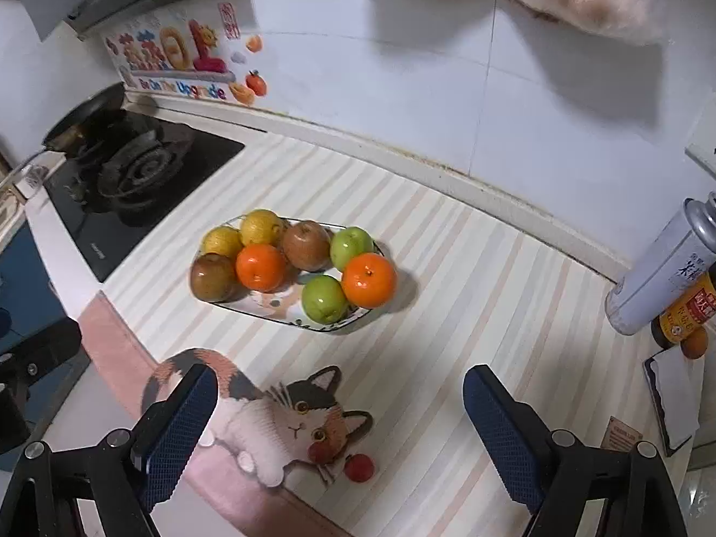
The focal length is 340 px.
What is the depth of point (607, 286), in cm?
40.0
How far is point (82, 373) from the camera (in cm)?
123.4
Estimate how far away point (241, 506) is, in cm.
30.8
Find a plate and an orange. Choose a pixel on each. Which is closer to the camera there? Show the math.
Plate: pixel (282, 305), depth ≈ 43.5 cm
Orange: pixel (369, 276), depth ≈ 36.4 cm
Depths: 36.4 < 43.5
Answer: orange
